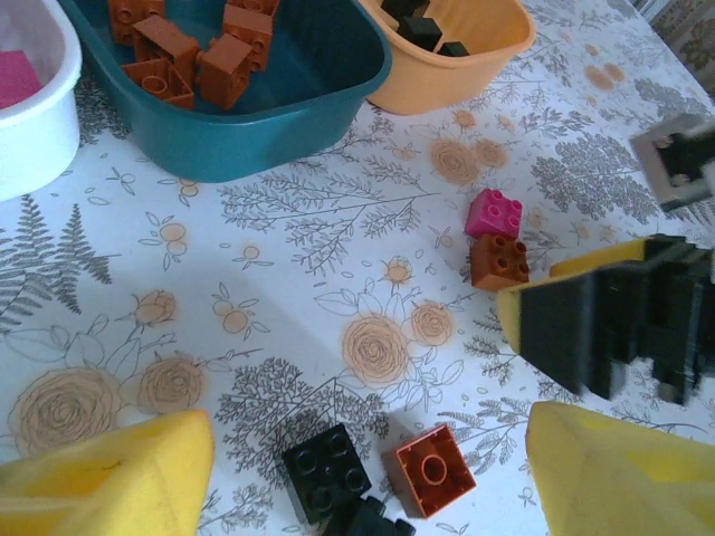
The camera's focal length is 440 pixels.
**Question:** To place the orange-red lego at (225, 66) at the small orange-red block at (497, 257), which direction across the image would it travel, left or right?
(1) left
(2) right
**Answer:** 2

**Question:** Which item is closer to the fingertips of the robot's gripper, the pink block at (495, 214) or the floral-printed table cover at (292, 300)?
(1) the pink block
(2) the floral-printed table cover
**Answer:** 2

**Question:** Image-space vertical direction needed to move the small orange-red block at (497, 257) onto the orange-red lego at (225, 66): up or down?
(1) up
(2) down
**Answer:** 1

